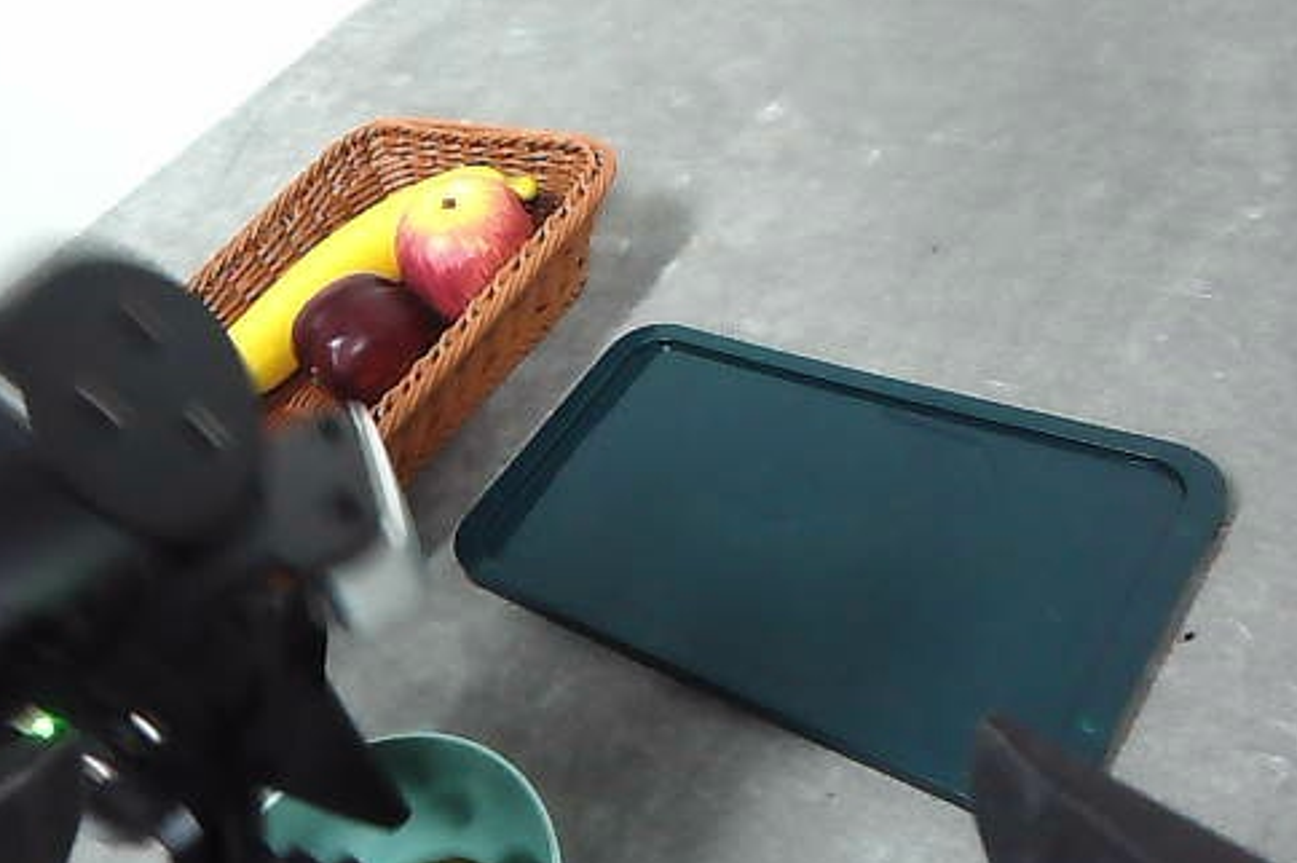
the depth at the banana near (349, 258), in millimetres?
618 millimetres
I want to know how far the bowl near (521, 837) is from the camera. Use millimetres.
393 millimetres
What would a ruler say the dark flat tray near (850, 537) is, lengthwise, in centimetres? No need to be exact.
27 centimetres
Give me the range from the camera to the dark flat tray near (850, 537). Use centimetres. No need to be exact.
47 centimetres
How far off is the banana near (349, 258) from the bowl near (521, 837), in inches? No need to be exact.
13 inches
